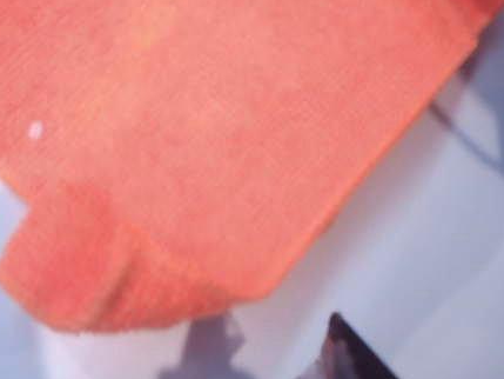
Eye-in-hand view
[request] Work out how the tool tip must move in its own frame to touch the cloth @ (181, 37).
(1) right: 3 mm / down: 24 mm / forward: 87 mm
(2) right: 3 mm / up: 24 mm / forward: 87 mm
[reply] (2)
